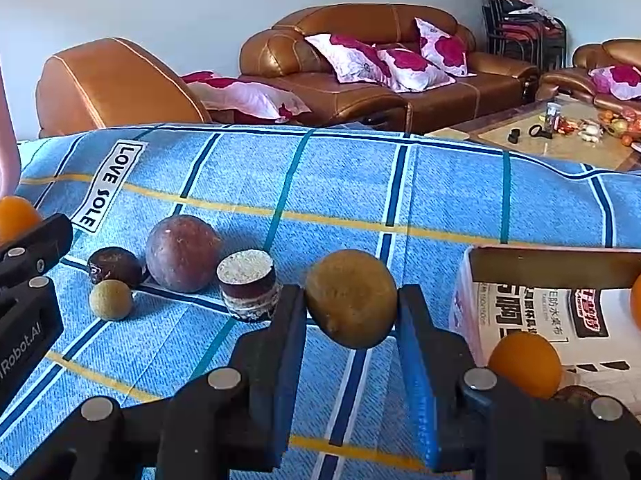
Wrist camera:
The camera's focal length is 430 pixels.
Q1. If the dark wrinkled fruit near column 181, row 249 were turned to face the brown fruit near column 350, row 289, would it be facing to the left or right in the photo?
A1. right

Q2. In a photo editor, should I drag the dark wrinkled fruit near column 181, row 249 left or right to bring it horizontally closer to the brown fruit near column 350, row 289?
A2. right

